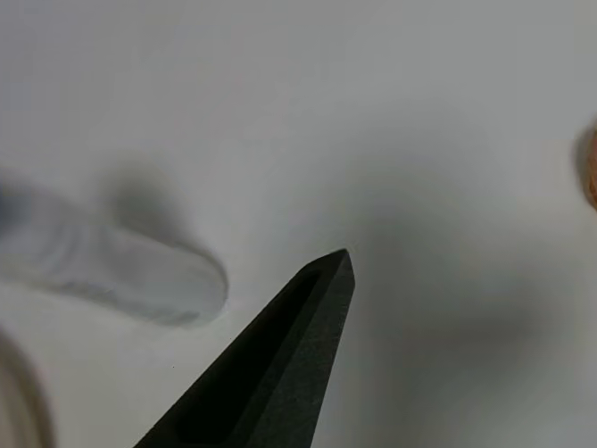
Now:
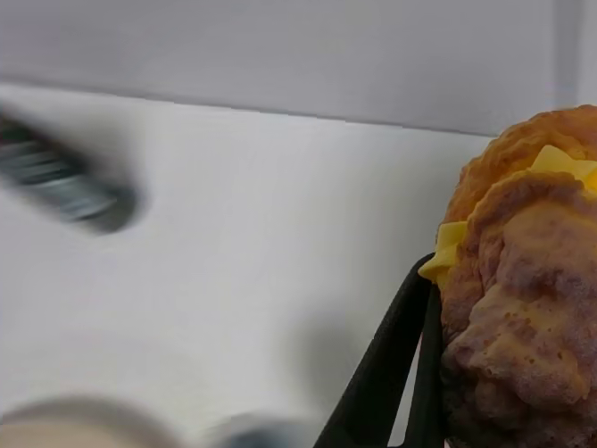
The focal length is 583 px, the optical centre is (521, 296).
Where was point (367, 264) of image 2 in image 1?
[148, 119]
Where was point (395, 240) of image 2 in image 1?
[174, 90]
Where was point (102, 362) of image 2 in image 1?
out of view
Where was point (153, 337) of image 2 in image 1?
out of view
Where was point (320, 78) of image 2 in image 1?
out of view
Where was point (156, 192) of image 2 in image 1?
out of view
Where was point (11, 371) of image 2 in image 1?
out of view
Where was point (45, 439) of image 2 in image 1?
out of view
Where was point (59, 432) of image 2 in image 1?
out of view
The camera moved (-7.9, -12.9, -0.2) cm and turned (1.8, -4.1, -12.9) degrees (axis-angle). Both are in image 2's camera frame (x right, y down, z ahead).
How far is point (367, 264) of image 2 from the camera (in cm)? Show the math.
In image 1: (148, 119)
Lens distortion: small
With the camera's turn undone = (148, 119) rotated by (-1.8, 4.1, 12.9) degrees = (251, 75)
Parallax in y = 75 - 264 = -189 px
Pixels from centre = 75 - 296 = -221 px
Depth = (focal length * move down - pixels from centre * move ahead) / parallax = (583 * (-12.9) - (-221) * (-0.2)) / (-189) = (-7520.7 - 44.2) / (-189) = -7564.9 / (-189) = 40.0 cm
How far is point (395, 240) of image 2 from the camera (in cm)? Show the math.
In image 1: (174, 90)
Lens distortion: small
With the camera's turn undone = (174, 90) rotated by (-1.8, 4.1, 12.9) degrees = (281, 53)
Parallax in y = 53 - 240 = -187 px
Pixels from centre = 53 - 296 = -243 px
Depth = (focal length * move down - pixels from centre * move ahead) / parallax = (583 * (-12.9) - (-243) * (-0.2)) / (-187) = (-7520.7 - 48.6) / (-187) = -7569.3 / (-187) = 40.5 cm
